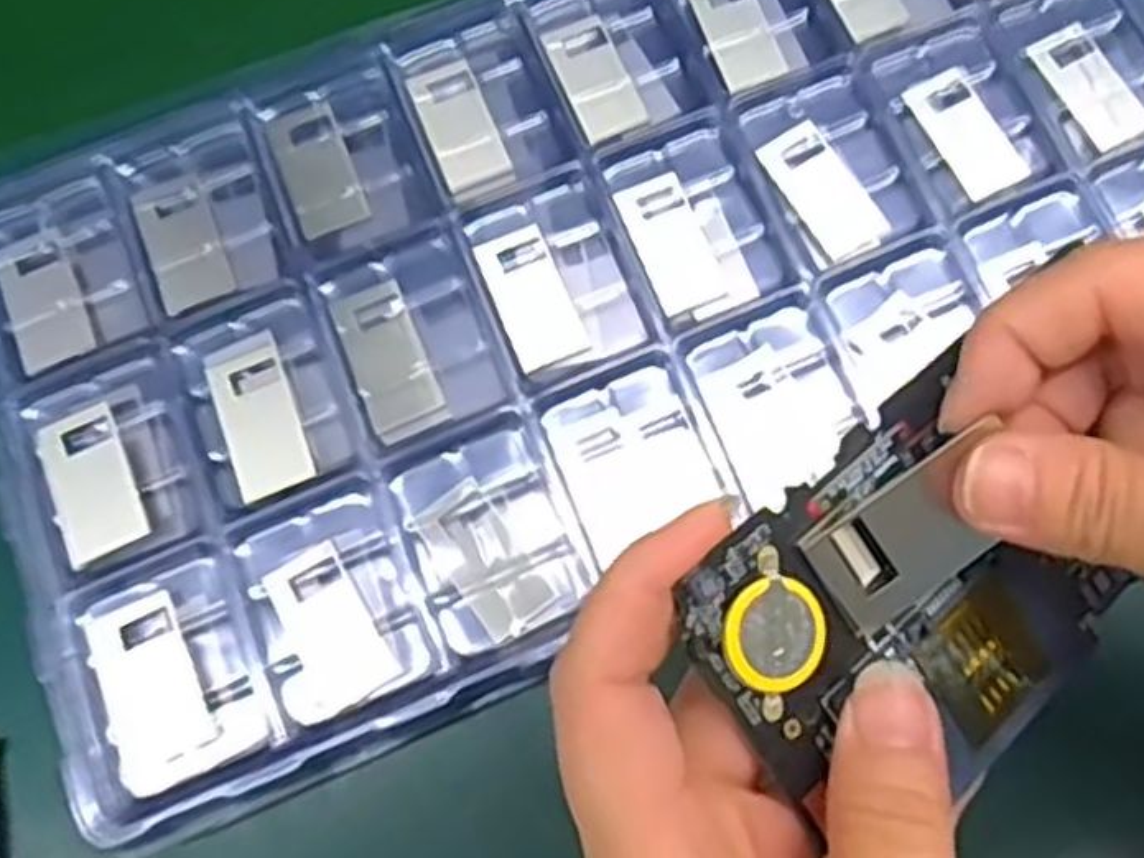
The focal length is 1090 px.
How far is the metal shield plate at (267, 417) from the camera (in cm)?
32.3
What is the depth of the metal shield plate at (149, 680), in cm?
30.4
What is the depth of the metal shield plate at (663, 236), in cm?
34.0
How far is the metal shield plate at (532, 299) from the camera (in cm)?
33.6
